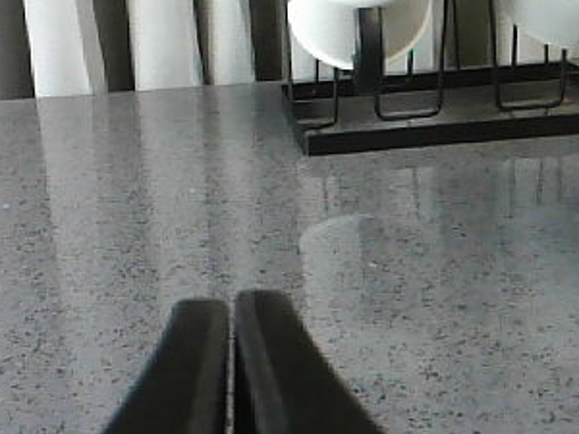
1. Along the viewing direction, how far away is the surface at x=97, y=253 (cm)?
Around 48.2 centimeters.
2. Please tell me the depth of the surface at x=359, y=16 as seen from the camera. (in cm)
Around 52.9 centimeters.
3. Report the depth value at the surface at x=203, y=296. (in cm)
Around 43.5 centimeters.
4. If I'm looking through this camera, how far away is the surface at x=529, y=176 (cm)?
Around 54.7 centimeters.
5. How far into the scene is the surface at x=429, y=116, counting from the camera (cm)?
Around 62.5 centimeters.
